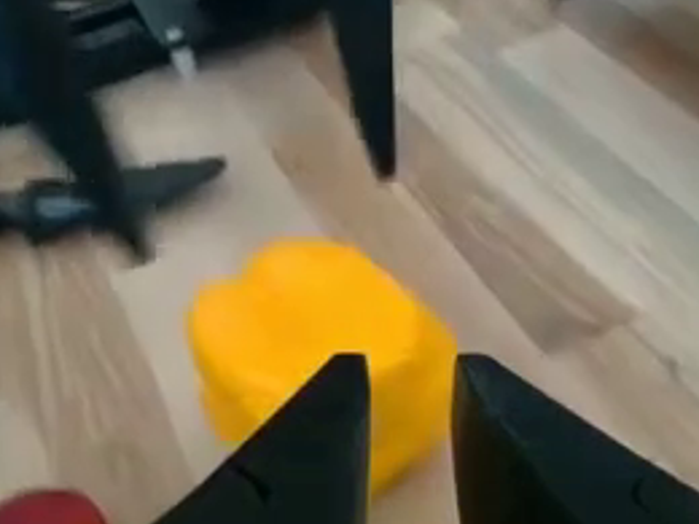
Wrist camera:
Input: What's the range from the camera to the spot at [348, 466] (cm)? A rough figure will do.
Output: 8 centimetres from the camera.
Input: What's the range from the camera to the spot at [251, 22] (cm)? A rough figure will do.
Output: 48 centimetres from the camera.
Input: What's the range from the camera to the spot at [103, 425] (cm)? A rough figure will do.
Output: 32 centimetres from the camera.
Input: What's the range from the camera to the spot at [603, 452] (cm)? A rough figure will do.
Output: 8 centimetres from the camera.
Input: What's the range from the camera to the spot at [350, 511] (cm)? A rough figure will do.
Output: 7 centimetres from the camera.
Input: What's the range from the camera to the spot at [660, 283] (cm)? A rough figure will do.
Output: 33 centimetres from the camera.
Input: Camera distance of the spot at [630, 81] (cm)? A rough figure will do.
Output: 42 centimetres.
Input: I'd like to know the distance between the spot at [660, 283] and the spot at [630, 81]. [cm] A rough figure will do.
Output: They're about 13 centimetres apart.
